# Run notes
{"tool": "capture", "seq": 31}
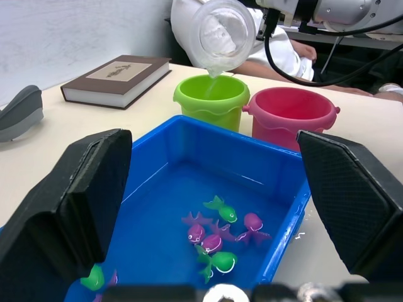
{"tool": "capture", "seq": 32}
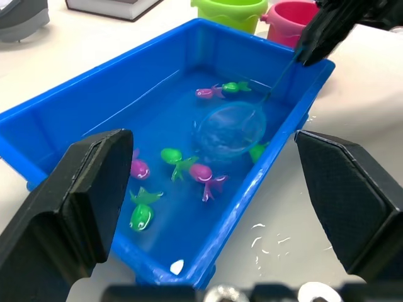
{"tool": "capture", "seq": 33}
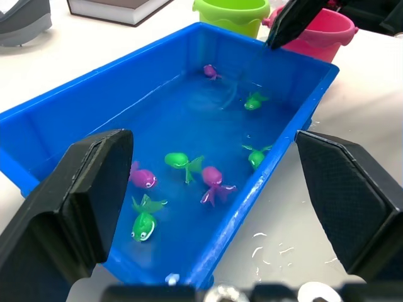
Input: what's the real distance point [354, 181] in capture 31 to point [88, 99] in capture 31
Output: 57.9 centimetres.
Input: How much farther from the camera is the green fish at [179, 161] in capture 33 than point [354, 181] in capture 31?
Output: 16.9 centimetres.
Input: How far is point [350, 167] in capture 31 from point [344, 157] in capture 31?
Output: 0.4 centimetres.
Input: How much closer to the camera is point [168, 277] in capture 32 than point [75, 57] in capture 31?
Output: 55.7 centimetres.
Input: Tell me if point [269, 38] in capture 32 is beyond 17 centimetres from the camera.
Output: Yes.
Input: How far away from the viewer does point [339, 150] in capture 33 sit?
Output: 7.1 centimetres.
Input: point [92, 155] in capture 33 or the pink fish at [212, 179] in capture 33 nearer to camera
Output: Point [92, 155] in capture 33.
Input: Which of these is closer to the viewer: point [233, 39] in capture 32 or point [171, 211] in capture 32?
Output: Point [171, 211] in capture 32.
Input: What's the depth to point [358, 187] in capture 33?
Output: 6.3 centimetres.
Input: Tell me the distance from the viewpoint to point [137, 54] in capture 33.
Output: 26.6 centimetres.
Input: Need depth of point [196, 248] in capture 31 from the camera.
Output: 24.1 centimetres.
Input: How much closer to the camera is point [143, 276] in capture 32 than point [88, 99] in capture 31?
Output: 42.5 centimetres.
